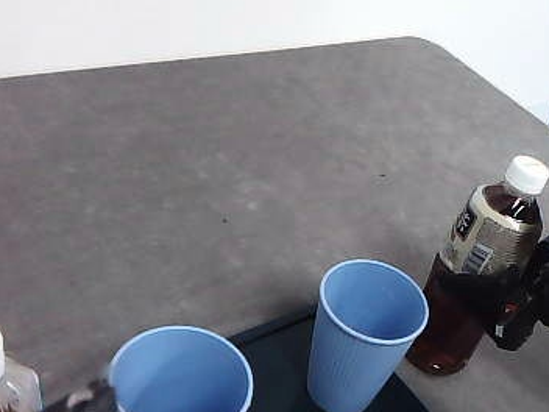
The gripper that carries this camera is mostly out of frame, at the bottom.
Question: From where this photo was taken, how far away is the bottle seen at 496,231? Tell me briefly.
Answer: Estimated at 21.1 inches.

Question: From where this photo was taken, how far away is the blue cup seen at 180,380? Tell me briefly.
Answer: Estimated at 18.2 inches.

Question: Left or right: where is the bottle seen at 496,231 relative to the jaws? Tell me briefly.
Answer: Right, as far as I can tell.

